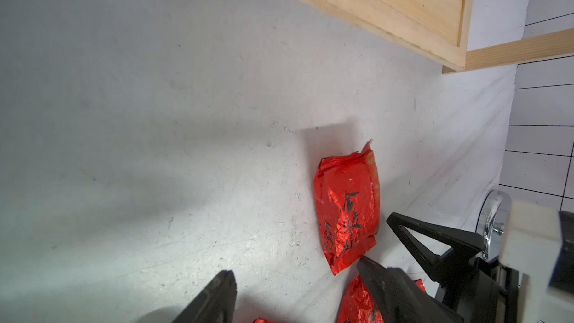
how far to strafe and how far to raise or lower to aim at the red sachet at pixel (345, 183)
Answer in a sentence.
Answer:
Correction is 30mm right and 1mm up.
Guess how far the red sachet at pixel (345, 183) is from the lens. Tell me briefly.
Answer:
About 157mm.
